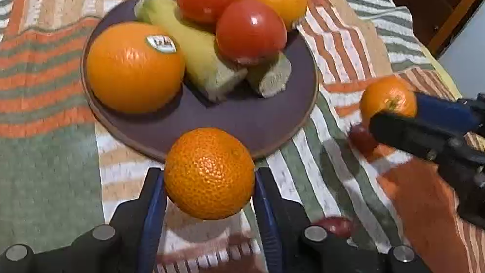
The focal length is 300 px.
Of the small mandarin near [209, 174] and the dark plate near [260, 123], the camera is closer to the small mandarin.
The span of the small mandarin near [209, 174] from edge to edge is 1.4 in.
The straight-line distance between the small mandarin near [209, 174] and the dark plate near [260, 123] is 4.8 in.
